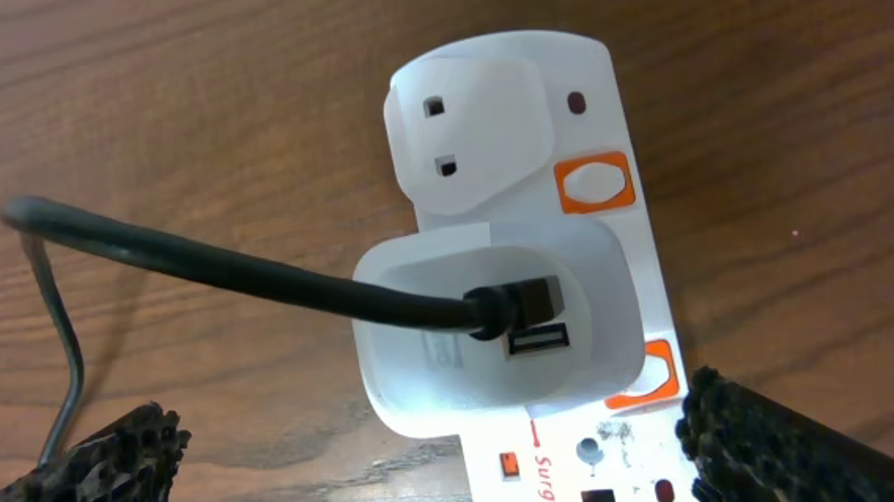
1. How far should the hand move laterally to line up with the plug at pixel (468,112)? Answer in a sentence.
The left/right gap between the gripper fingers and the plug at pixel (468,112) measures 17 millimetres right.
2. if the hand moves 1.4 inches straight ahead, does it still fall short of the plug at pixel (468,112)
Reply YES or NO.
YES
